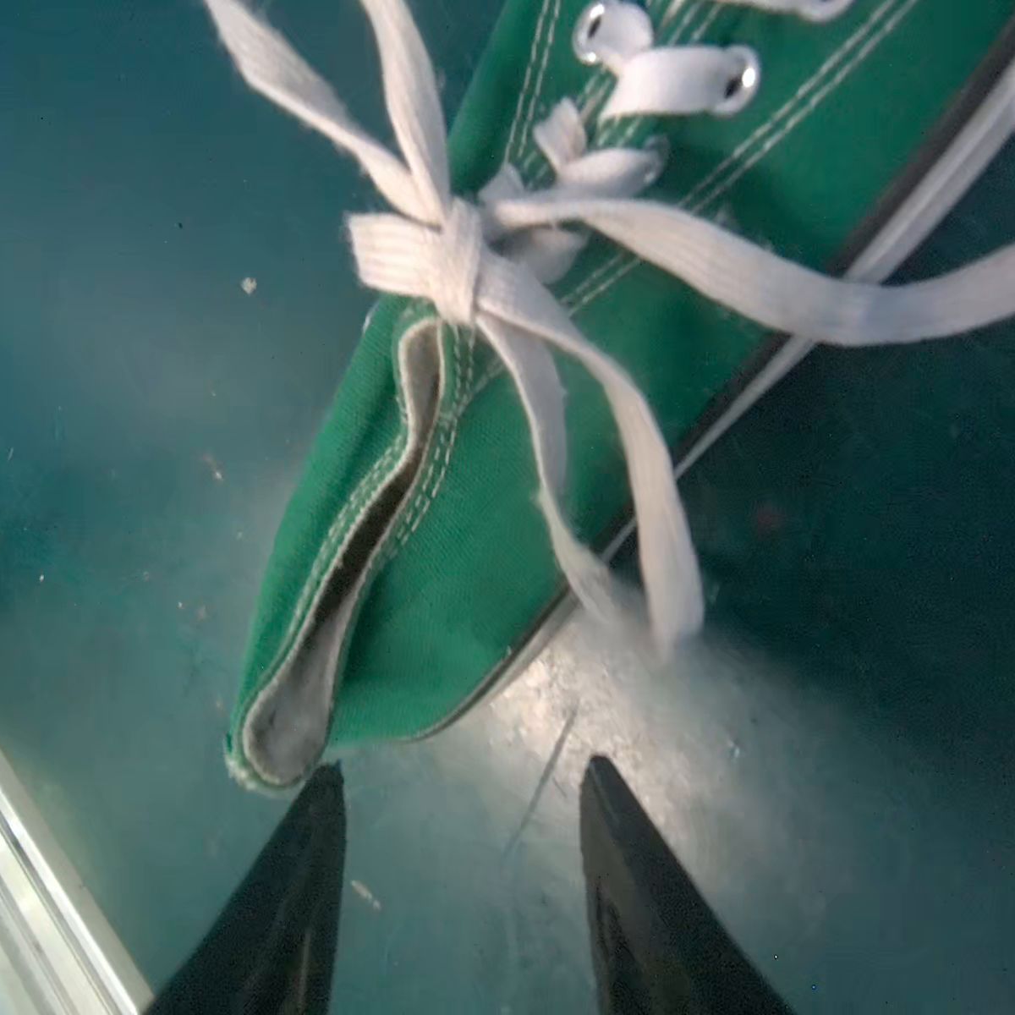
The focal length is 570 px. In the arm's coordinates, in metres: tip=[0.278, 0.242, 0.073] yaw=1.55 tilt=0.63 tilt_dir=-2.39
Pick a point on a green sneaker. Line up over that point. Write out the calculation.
Green sneaker: at (692, 150)
Going straight down, the gripper lands at: (550, 662)
Gap right in the picture: about 0.035 m
Gap up in the picture: about 0.101 m
Picture right, in the arm's axes = (cos(yaw), sin(yaw)) = (cos(1.55), sin(1.55)) = (0.021, 1.000)
Picture up, in the arm's axes = (-sin(yaw), cos(yaw)) = (-1.000, 0.021)
Move = gap right * picture right + gap up * picture up = 0.035 * (0.021, 1.000) + 0.101 * (-1.000, 0.021) = (-0.100, 0.037) m
Target = tip + move = (0.278, 0.242) + (-0.100, 0.037) = (0.178, 0.279) m
Length of the move = sqrt((-0.100)^2 + 0.037^2) = 0.107 m
Lined up before the move (within 0.02 m)? 0.107 >= 0.02, so no
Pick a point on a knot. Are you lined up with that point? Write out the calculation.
Knot: at (460, 230)
Going straight down, the gripper lands at: (550, 662)
Gap right in the picture: about 0.004 m
Gap up in the picture: about 0.084 m
Picture right, in the arm's axes = (cos(yaw), sin(yaw)) = (cos(1.55), sin(1.55)) = (0.021, 1.000)
Picture up, in the arm's axes = (-sin(yaw), cos(yaw)) = (-1.000, 0.021)
Move = gap right * picture right + gap up * picture up = 0.004 * (0.021, 1.000) + 0.084 * (-1.000, 0.021) = (-0.084, 0.006) m
Target = tip + move = (0.278, 0.242) + (-0.084, 0.006) = (0.194, 0.248) m
Length of the move = sqrt((-0.084)^2 + 0.006^2) = 0.084 m
Lined up (within 0.02 m)? 0.084 >= 0.02, so no
